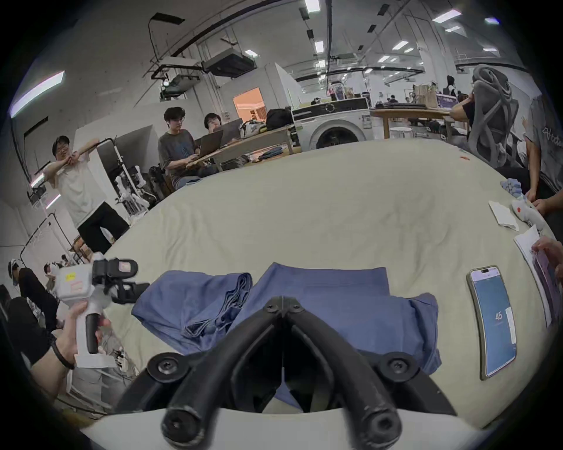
Input: Between the point at (372, 165) and the point at (268, 149), which is at greater depth?
[A] the point at (372, 165)
[B] the point at (268, 149)
Output: [B]
Input: which is deeper the point at (326, 213) or the point at (244, 338)
[A] the point at (326, 213)
[B] the point at (244, 338)
Output: [A]
Input: is the point at (207, 220) further away than 70 centimeters from cam
[A] Yes
[B] No
Output: [B]
Input: What distance separates the point at (309, 92) from the camera?
[A] 2049.6 centimeters
[B] 594.2 centimeters
[C] 1103.6 centimeters
Output: [B]
Input: Estimate how far from the lens the point at (426, 190) is.
[A] 29.4 centimeters
[B] 64.4 centimeters
Output: [A]
